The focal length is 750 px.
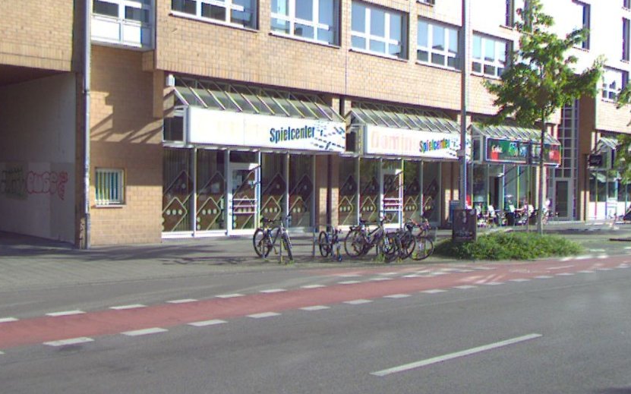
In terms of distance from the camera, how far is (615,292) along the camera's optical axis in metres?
12.8

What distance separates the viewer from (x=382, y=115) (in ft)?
89.9

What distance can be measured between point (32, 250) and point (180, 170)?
5.98 m

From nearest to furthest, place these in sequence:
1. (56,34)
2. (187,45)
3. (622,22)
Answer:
(56,34), (187,45), (622,22)

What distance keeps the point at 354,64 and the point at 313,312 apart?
685 inches

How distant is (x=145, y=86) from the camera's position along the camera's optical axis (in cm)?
2077

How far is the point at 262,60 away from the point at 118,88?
4938mm

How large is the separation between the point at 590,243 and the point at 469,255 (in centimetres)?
751

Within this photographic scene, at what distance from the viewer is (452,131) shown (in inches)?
1184

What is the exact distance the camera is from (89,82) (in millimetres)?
18577

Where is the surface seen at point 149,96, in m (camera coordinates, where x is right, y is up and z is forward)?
(-4.69, 2.73, 20.88)

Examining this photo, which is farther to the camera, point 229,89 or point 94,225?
point 229,89

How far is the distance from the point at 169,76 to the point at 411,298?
37.8 feet

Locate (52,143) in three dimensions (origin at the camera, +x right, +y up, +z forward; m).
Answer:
(-7.02, 1.38, 19.43)

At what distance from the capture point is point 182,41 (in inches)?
823

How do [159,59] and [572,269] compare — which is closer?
[572,269]

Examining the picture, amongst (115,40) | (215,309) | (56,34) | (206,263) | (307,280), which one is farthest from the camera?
(115,40)

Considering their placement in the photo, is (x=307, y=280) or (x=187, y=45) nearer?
(x=307, y=280)

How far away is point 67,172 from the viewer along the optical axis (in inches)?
743

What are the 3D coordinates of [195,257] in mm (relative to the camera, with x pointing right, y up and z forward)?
(-2848, -1381, 17573)

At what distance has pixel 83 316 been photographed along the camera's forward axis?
9298 mm

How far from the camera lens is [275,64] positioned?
23.6 meters

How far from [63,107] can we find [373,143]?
37.1 ft
